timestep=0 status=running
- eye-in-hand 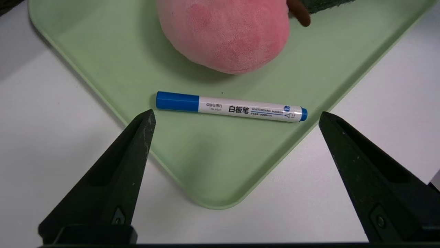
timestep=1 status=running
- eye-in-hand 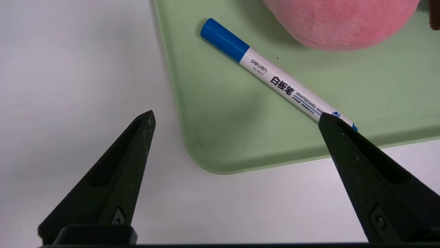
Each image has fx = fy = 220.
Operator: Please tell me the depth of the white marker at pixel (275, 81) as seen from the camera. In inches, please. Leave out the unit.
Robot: 6.7
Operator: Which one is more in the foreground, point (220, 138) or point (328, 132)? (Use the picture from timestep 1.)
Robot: point (328, 132)
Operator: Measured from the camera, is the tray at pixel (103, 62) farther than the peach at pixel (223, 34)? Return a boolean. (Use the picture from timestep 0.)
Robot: true
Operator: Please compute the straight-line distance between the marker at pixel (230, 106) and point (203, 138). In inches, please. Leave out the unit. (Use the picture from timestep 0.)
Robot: 1.6
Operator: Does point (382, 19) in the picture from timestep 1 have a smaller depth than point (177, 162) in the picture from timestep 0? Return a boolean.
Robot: true
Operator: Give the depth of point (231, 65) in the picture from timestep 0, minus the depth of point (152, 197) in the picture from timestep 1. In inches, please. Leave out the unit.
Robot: -1.4
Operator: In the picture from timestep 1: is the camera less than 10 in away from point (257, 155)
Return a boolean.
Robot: true
